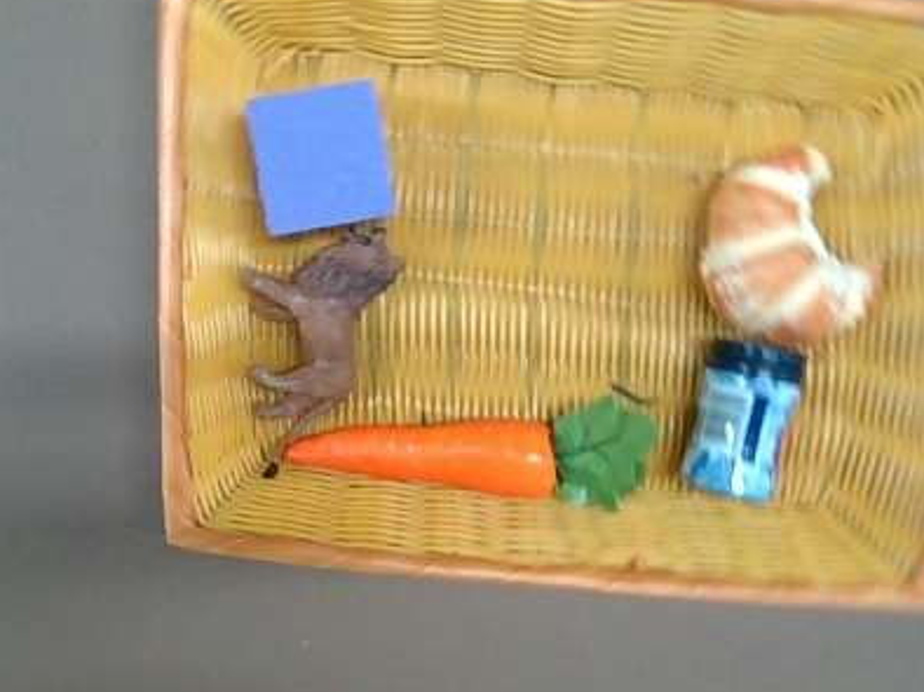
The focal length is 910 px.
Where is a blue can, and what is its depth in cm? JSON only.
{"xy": [751, 385], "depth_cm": 44.9}
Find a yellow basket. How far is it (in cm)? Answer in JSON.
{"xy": [571, 104], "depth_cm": 46.7}
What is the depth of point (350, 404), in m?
0.49
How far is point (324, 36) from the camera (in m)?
0.44
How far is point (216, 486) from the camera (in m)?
0.46
